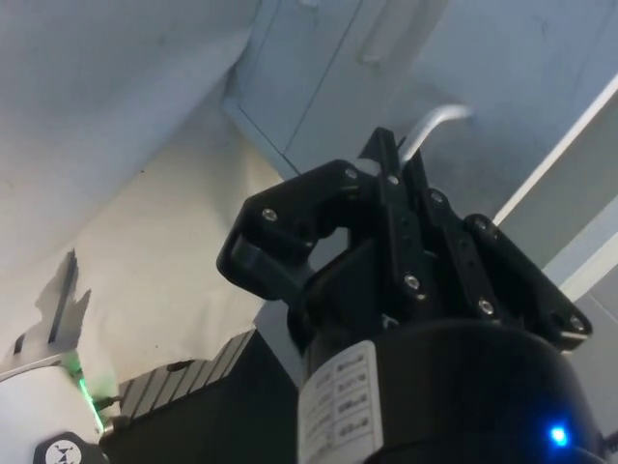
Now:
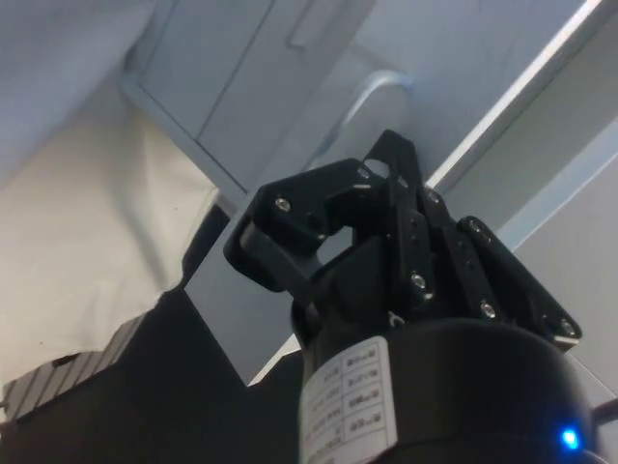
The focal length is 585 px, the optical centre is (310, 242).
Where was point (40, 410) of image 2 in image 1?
[155, 413]
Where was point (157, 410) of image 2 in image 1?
[262, 425]
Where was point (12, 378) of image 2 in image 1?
[129, 377]
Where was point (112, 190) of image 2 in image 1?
[218, 205]
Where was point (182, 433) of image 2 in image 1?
[283, 451]
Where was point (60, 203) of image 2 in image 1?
[170, 214]
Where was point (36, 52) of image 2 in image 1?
[144, 75]
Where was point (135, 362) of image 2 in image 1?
[245, 377]
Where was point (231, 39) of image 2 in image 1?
[314, 58]
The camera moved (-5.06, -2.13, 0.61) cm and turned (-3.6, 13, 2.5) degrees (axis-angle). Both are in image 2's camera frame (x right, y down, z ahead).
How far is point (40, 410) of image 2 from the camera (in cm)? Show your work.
In image 1: (155, 413)
Lens distortion: small
Without the rotation = (155, 413) rotated by (3.6, -13, -2.5) degrees = (13, 397)
Disparity in x = 13 − 40 = -27 px
Pixels from centre = 13 − 310 = -297 px
Depth = (focal length × move right − pixels from centre × move ahead) / disparity = (585 × (-5.06) − (-297) × 0.61) / (-27) = (-2960.1 − (-181.17)) / (-27) = -2778.93 / (-27) = 102.9 cm
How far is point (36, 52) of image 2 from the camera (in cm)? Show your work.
In image 1: (144, 75)
Lens distortion: small
Without the rotation = (144, 75) rotated by (3.6, -13, -2.5) degrees = (-27, 27)
Disparity in x = -27 − 36 = -63 px
Pixels from centre = -27 − 310 = -337 px
Depth = (focal length × move right − pixels from centre × move ahead) / disparity = (585 × (-5.06) − (-337) × 0.61) / (-63) = (-2960.1 − (-205.57)) / (-63) = -2754.53 / (-63) = 43.7 cm
